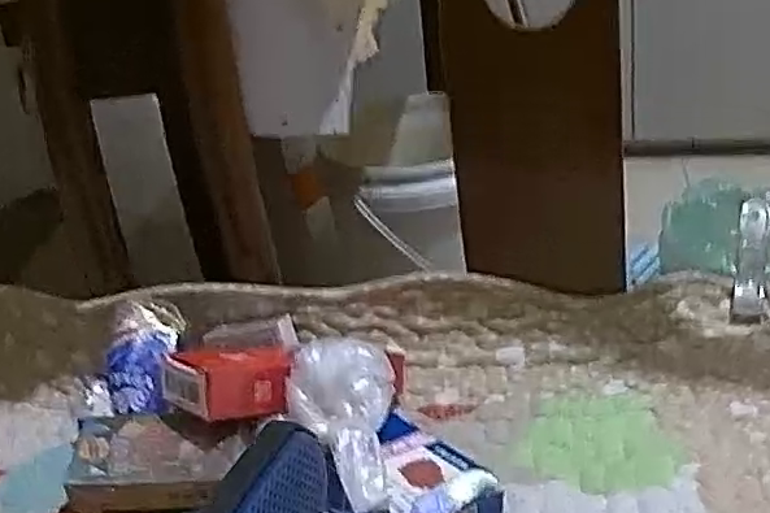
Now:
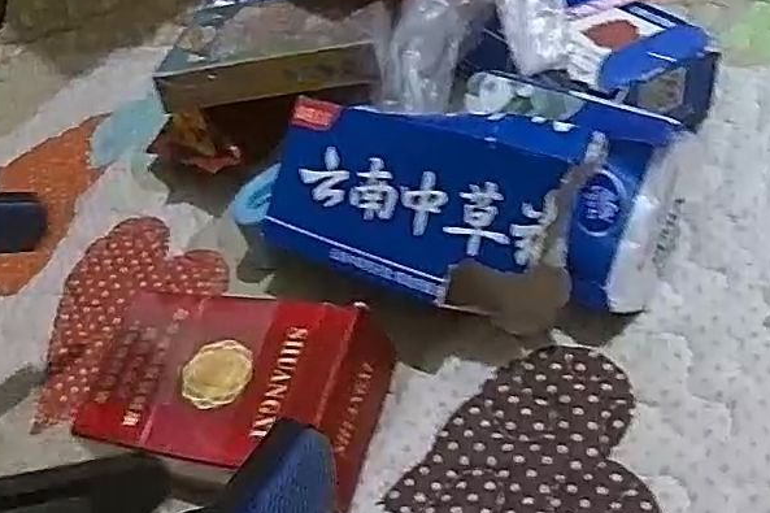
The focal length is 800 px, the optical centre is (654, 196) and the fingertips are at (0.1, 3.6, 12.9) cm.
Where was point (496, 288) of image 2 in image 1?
out of view
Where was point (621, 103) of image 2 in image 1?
out of view
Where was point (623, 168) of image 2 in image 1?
out of view
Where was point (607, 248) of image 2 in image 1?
out of view
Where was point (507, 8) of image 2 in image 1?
[339, 454]
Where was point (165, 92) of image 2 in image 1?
[71, 493]
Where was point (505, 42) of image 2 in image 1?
[339, 480]
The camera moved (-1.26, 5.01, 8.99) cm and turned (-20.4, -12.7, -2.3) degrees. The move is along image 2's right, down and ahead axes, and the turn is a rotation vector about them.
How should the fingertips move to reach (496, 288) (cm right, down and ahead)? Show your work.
Match in image 1: out of view, so can't triangulate
Depth ≈ 20.7 cm
Right of the camera = (x − centre x) × depth ÷ focal length = (496 − 654) × 20.7 ÷ 800 = -4.1 cm
Down from the camera = (y − centre y) × depth ÷ focal length = (288 − 196) × 20.7 ÷ 800 = 2.4 cm
Offset = (right, down, depth) − fingertips = (-4.1, 2.4, 20.7) − (0.1, 3.6, 12.9) = (-4.2, -1.2, 7.8) cm
Between the fingers? no
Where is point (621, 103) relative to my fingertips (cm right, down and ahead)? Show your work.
Match in image 1: out of view, so can't triangulate
Depth ≈ 24.3 cm
Right of the camera = (x − centre x) × depth ÷ focal length = (621 − 654) × 24.3 ÷ 800 = -1.0 cm
Down from the camera = (y − centre y) × depth ÷ focal length = (103 − 196) × 24.3 ÷ 800 = -2.8 cm
Offset = (right, down, depth) − fingertips = (-1.0, -2.8, 24.3) − (0.1, 3.6, 12.9) = (-1.1, -6.4, 11.4) cm
Between the fingers? no
